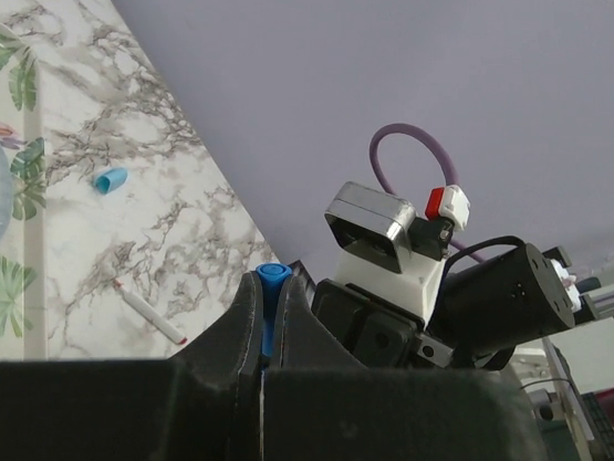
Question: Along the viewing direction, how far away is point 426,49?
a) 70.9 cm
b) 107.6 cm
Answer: a)

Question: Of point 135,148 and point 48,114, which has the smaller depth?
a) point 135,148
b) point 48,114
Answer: b)

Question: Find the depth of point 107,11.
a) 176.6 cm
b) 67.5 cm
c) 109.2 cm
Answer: b)

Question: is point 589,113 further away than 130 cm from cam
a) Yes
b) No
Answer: b)

